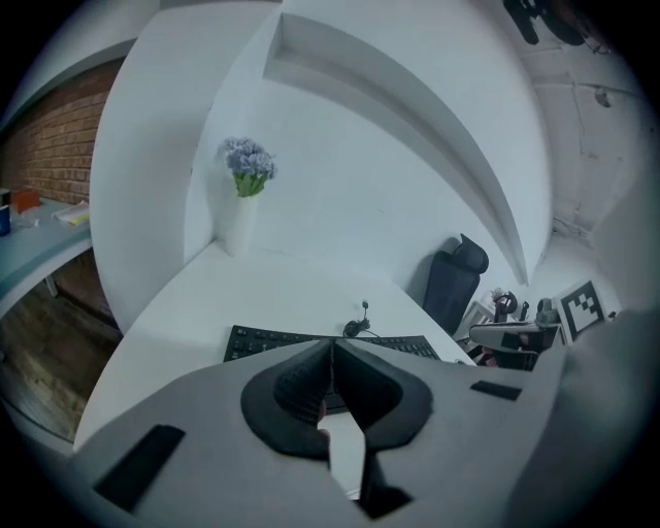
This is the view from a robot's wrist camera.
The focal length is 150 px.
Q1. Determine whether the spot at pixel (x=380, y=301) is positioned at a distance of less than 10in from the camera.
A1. no

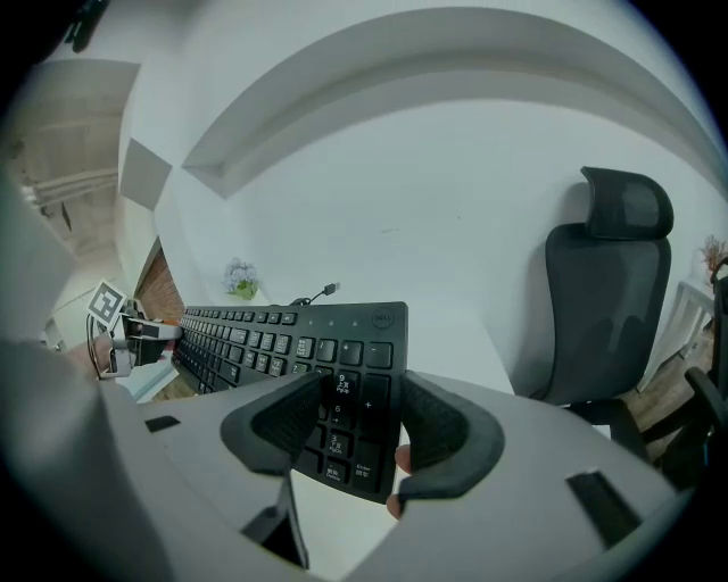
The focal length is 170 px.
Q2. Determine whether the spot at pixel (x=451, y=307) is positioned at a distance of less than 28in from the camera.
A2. yes

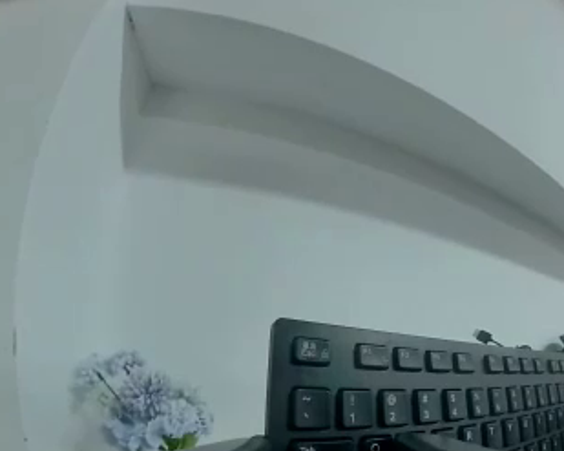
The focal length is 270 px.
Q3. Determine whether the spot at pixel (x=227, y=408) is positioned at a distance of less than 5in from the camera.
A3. no

